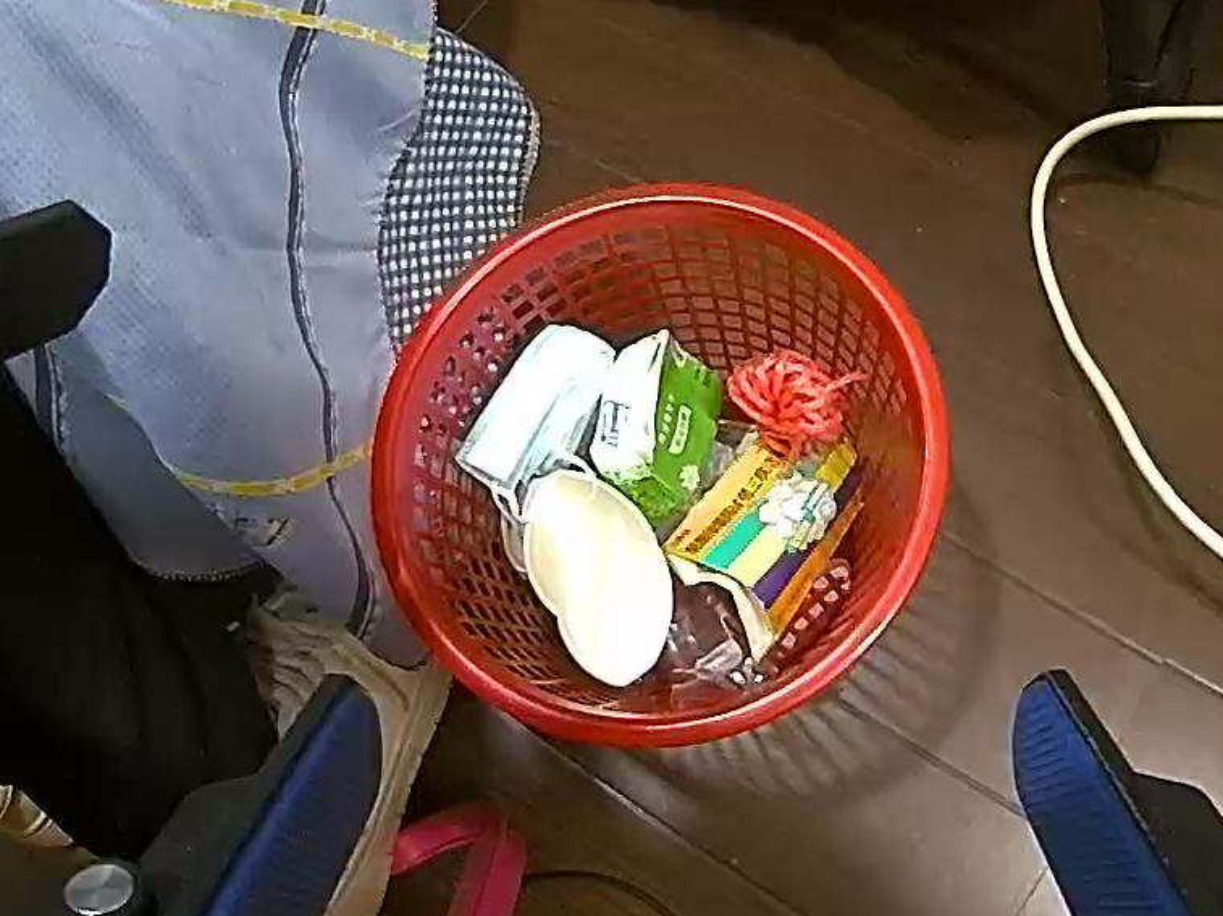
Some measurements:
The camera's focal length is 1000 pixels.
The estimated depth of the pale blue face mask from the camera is 15.6 inches.
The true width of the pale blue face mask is 1.6 inches.
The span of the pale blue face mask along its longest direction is 3.0 inches.
